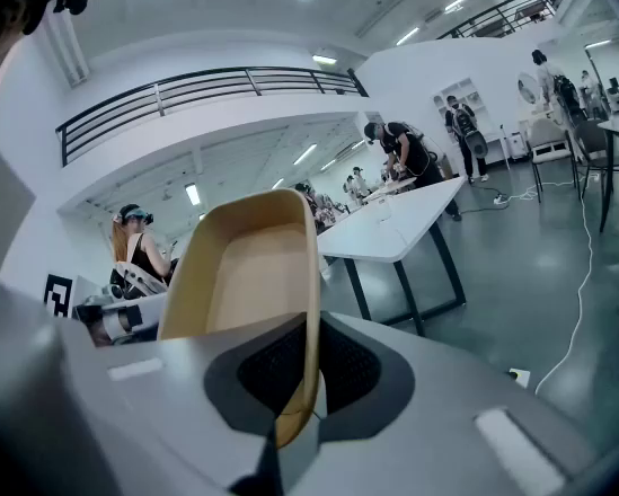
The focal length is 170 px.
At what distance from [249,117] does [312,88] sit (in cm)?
194.4

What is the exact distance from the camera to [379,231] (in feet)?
1.93

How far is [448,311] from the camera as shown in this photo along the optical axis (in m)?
0.86

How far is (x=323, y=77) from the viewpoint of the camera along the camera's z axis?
2859 mm

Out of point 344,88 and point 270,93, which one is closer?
point 270,93

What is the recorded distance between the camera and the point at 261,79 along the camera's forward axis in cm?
217.6

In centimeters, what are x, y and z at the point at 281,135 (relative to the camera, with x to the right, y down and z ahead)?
(-65.3, -247.7, 330.3)

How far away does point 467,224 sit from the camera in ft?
5.08

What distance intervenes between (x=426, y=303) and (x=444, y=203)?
0.83m

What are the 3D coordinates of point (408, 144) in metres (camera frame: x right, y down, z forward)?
(1.169, -1.203, 1.609)

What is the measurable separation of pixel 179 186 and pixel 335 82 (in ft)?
14.60

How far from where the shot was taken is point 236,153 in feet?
10.33

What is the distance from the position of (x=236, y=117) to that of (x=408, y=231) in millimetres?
2600

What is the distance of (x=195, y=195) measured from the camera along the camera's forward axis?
314.0 centimetres

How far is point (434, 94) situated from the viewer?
2.17m

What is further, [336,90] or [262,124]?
[336,90]

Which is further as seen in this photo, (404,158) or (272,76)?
(272,76)

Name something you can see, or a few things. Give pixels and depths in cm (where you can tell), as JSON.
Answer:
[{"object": "container", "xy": [242, 276]}, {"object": "table", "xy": [390, 226], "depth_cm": 57.7}]
